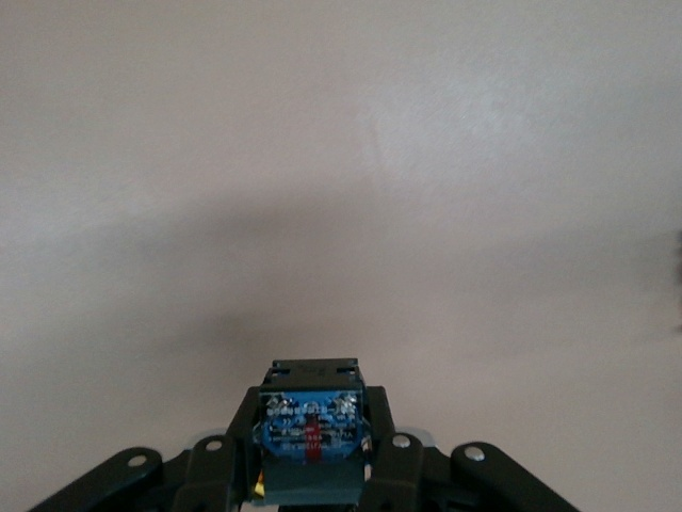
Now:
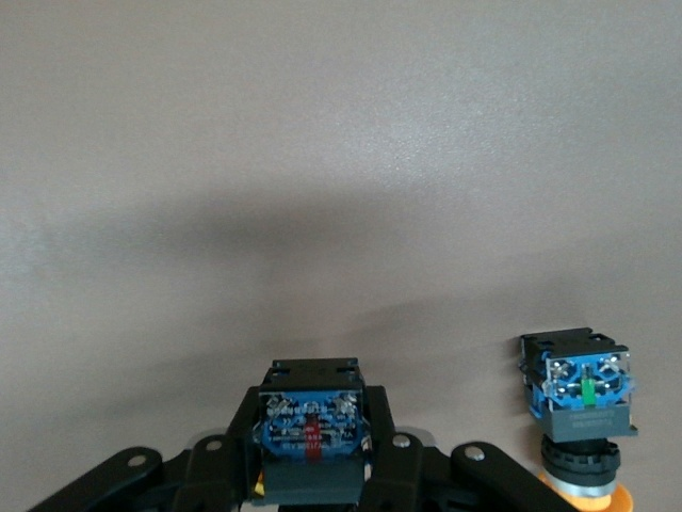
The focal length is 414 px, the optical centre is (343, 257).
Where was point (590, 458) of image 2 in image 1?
out of view
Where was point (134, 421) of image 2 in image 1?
[422, 284]
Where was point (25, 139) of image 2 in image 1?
[374, 85]
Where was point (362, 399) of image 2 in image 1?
on the gripper
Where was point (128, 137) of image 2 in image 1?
[445, 83]
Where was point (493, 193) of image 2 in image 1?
out of view
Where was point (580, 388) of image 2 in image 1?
out of view
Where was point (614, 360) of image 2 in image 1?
out of view
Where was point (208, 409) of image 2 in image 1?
[475, 275]
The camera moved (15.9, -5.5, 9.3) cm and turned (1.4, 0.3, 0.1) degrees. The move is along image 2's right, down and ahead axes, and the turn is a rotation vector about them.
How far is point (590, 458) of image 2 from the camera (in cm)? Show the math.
In image 1: out of view, so can't triangulate
Depth by eye ≈ 17.2 cm
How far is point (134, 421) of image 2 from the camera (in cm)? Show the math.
In image 1: (422, 284)
Lens distortion: small
Without the rotation = (422, 284) rotated by (-1.4, -0.3, -0.1) degrees = (420, 294)
Shift in x = 420 - 134 = 286 px
Pixels from centre = 420 - 343 = 77 px
Depth = (focal length * move right - pixels from centre * move ahead) / shift = (414 * 15.9 - 77 * 9.3) / 286 = (6582.6 - 716.1) / 286 = 5866.5 / 286 = 20.5 cm
